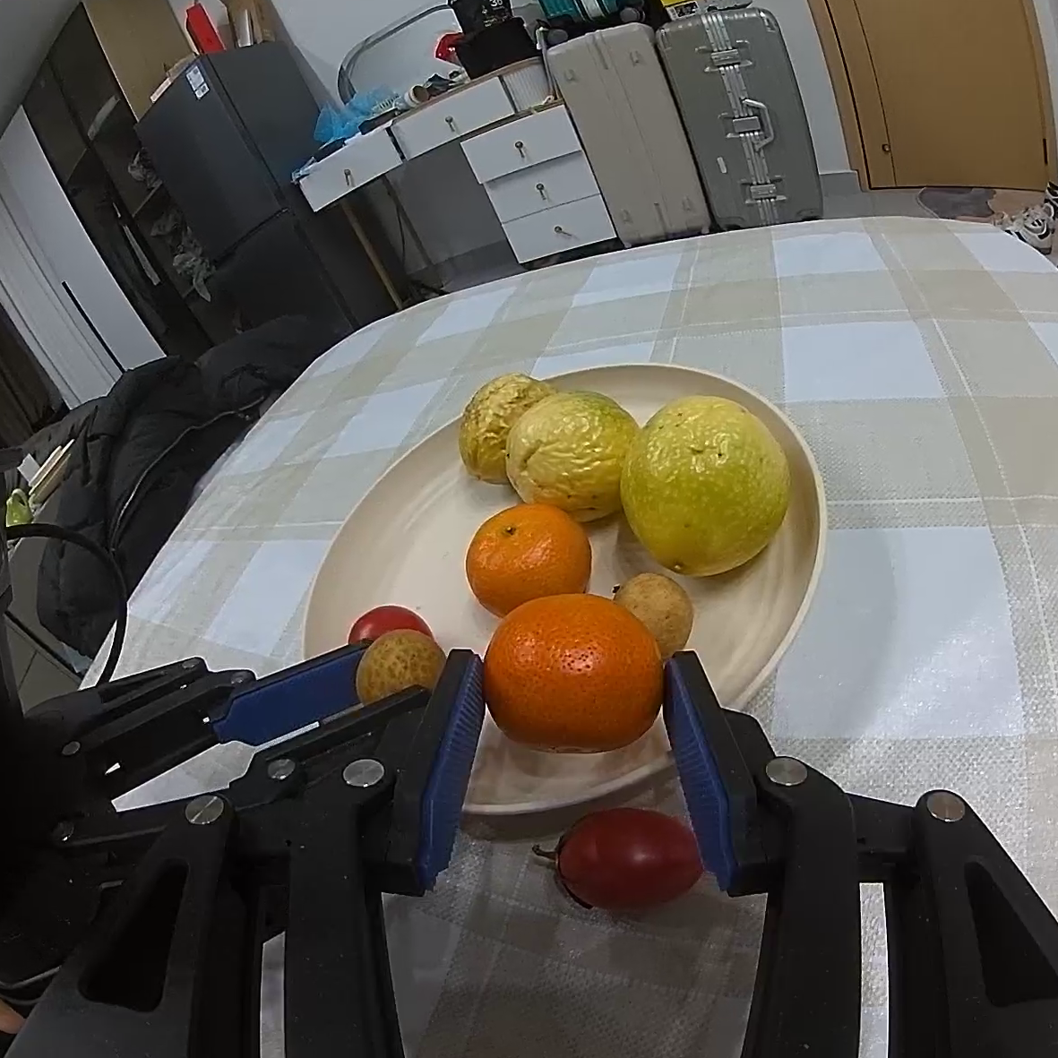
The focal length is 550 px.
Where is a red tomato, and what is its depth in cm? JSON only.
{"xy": [623, 858], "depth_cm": 12.6}
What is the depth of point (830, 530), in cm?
20.4
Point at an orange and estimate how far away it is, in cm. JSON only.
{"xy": [573, 665], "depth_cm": 12.0}
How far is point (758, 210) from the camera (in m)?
1.66
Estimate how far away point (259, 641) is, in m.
0.29
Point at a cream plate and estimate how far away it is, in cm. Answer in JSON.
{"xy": [399, 547], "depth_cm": 27.8}
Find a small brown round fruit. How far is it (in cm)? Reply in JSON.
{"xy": [399, 660], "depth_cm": 15.2}
